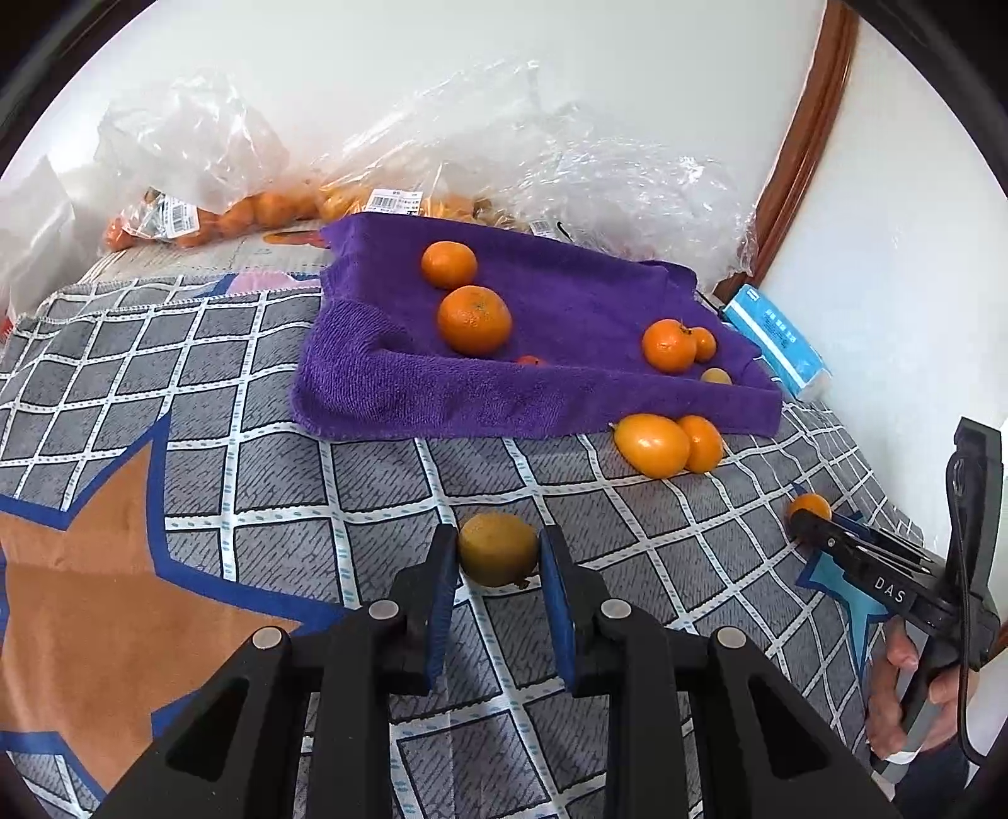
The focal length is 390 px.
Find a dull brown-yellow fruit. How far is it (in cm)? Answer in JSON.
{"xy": [498, 547], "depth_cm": 10.7}
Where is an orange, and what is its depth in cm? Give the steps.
Pixel: (474, 319)
Endpoints: (452, 291), (496, 349)
Apparent size = sqrt((496 - 452)**2 + (349 - 291)**2) = 73 px
Physical size ~ 4.0 cm
Distance = focal length * physical size / apparent size = 390 * 4.0 / 73 = 21.4 cm
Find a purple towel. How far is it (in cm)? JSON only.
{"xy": [376, 371], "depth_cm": 13.9}
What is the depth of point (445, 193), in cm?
33.4
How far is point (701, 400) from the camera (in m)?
0.219
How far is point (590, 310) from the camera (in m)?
0.310
